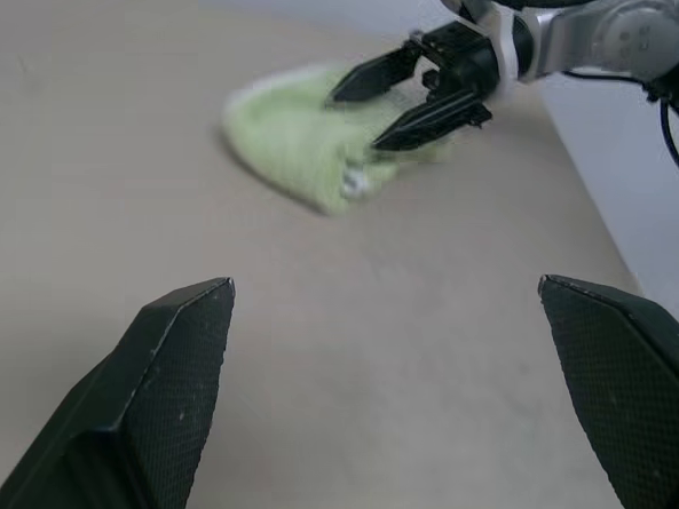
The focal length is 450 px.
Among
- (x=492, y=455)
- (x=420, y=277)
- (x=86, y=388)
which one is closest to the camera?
(x=86, y=388)

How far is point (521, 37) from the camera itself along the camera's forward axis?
305 millimetres

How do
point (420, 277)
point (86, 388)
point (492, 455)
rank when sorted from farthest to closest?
point (420, 277), point (492, 455), point (86, 388)

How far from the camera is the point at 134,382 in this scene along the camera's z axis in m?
0.061

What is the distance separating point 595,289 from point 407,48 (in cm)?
31.6

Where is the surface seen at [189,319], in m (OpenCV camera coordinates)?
(-0.026, 0.011, 0.078)

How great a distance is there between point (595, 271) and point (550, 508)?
0.564 feet

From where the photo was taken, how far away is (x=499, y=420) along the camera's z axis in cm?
20.5

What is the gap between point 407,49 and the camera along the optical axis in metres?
0.351

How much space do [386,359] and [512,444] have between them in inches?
2.64

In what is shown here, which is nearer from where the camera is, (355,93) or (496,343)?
(496,343)

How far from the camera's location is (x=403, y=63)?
35.5 centimetres

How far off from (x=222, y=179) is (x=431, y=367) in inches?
7.45

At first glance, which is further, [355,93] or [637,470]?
[355,93]

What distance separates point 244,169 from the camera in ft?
1.063

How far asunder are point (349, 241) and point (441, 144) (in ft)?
0.463

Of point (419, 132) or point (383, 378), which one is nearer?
point (383, 378)

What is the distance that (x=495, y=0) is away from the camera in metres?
0.298

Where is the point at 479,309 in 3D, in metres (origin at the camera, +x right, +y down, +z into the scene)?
(0.079, 0.031, 0.254)

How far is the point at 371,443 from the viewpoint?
7.36 inches

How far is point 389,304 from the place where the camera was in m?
0.246

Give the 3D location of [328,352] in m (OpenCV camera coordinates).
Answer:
(-0.005, 0.048, 0.218)

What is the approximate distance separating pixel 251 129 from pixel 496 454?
0.827ft
